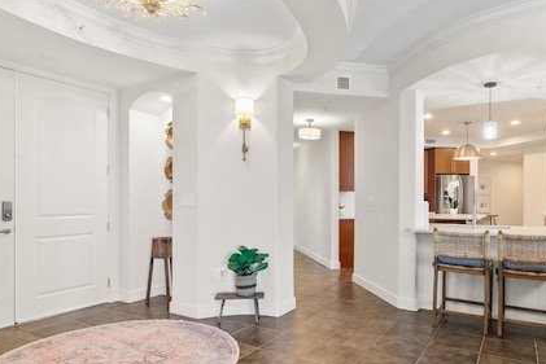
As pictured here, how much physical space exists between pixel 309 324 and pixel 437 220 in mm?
3701

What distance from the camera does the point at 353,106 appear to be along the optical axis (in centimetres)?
475

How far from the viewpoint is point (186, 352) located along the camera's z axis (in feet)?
9.45

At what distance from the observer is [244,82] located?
404 centimetres

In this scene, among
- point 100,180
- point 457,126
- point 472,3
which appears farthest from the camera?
point 457,126

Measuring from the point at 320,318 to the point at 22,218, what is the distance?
3131mm

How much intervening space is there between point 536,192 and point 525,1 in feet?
20.2

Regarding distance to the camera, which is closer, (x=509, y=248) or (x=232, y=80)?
(x=509, y=248)

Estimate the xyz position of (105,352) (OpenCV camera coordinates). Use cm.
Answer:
(-130, 136, 296)

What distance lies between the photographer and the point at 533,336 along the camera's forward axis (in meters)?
2.86

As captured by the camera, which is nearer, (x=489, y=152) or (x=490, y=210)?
(x=489, y=152)

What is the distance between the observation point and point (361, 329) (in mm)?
3227

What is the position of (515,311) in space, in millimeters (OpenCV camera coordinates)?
(2396, 1280, 3155)

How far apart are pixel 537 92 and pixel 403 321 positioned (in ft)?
9.58

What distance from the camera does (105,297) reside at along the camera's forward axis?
4.51 m

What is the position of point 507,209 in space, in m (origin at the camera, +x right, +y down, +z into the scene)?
(6.94, 0.80, 9.70)

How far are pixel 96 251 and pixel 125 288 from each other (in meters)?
0.54

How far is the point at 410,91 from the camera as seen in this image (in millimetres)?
3953

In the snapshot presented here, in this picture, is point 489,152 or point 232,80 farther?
point 489,152

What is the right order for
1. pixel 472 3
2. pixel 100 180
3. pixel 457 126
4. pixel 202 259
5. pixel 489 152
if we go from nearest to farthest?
pixel 472 3, pixel 202 259, pixel 100 180, pixel 457 126, pixel 489 152

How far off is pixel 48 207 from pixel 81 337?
1485 mm

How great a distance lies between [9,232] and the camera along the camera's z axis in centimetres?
383

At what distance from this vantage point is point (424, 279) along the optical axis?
3804mm
